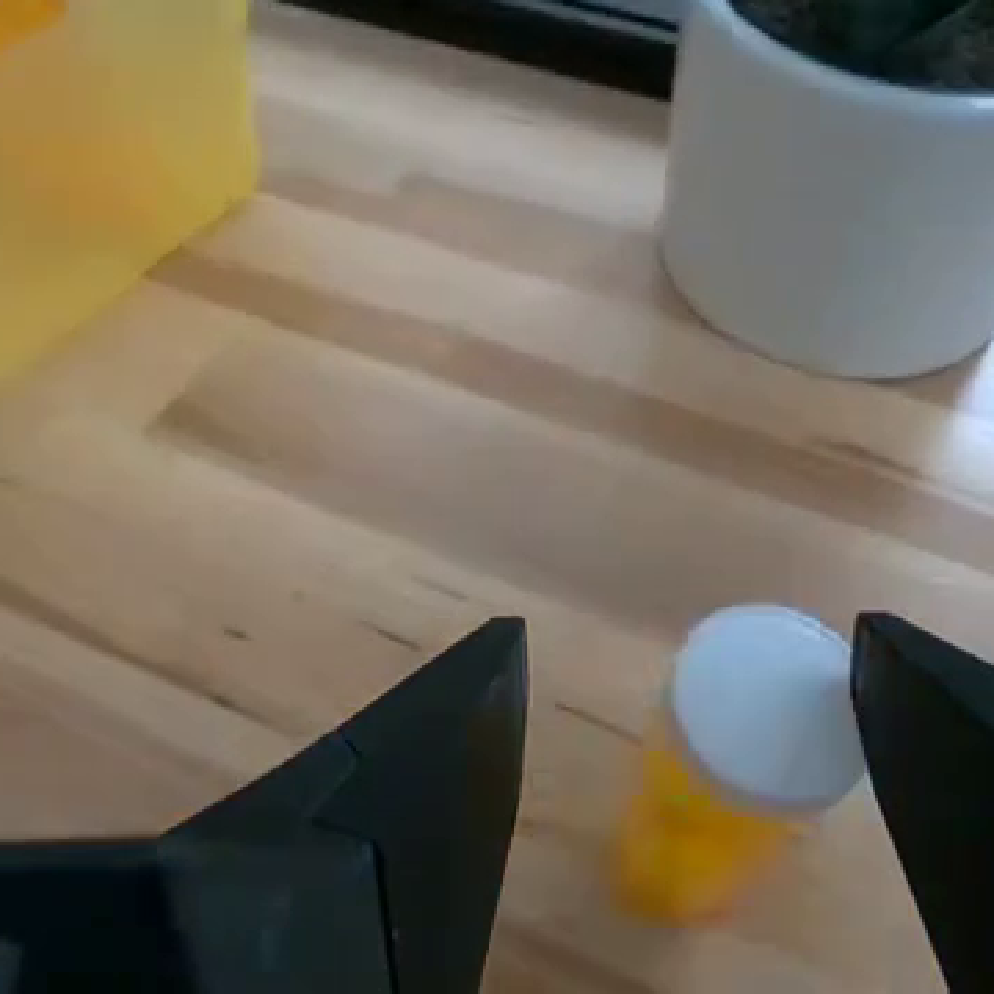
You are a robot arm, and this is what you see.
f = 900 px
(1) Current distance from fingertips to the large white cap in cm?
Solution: 1.8 centimetres
